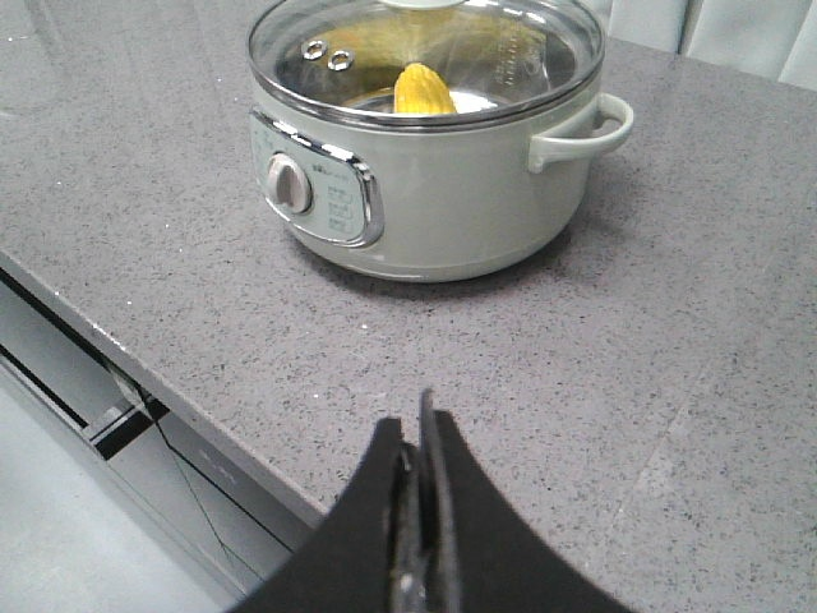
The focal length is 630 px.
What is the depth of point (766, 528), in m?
0.322
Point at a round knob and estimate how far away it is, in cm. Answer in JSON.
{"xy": [287, 185], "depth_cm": 39.6}
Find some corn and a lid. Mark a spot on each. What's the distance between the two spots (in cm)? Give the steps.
Corn: at (421, 92), depth ≈ 47.1 cm
Lid: at (299, 45), depth ≈ 46.9 cm
Gap across the image ≈ 9.7 cm
Depth gap = 47.1 − 46.9 = 0.2 cm
Distance = √(gap across the image² + depth gap²) = √(9.7² + 0.2²) = 9.7 cm
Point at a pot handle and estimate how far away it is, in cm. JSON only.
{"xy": [549, 150], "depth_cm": 36.3}
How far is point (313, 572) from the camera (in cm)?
6.9
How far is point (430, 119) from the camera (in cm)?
34.5
